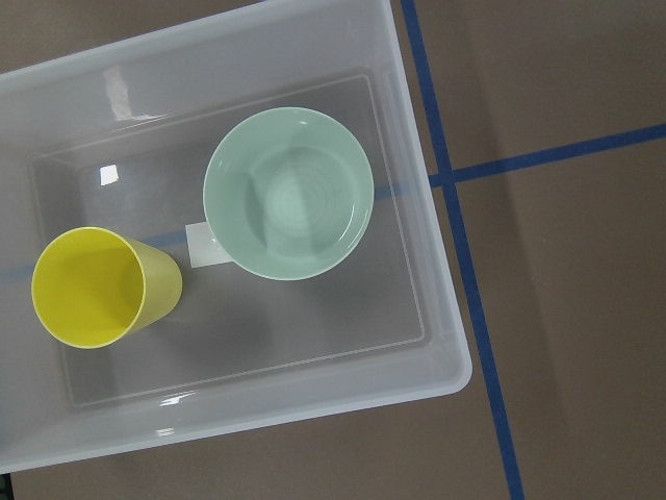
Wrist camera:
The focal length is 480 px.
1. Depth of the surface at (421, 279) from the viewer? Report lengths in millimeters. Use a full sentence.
In camera coordinates, the surface at (421, 279) has a depth of 360 mm.
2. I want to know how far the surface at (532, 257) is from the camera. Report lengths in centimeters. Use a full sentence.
The estimated depth of the surface at (532, 257) from the camera is 35.8 cm.
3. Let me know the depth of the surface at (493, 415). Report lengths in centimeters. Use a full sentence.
In this image, the depth of the surface at (493, 415) is roughly 35.6 cm.
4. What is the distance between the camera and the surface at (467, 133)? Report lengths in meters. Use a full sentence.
In this image, the depth of the surface at (467, 133) is roughly 0.368 m.
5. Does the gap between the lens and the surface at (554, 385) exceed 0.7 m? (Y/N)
N
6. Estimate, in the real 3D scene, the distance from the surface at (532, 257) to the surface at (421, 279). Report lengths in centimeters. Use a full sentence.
The Euclidean distance from the surface at (532, 257) to the surface at (421, 279) measures 8.3 cm.
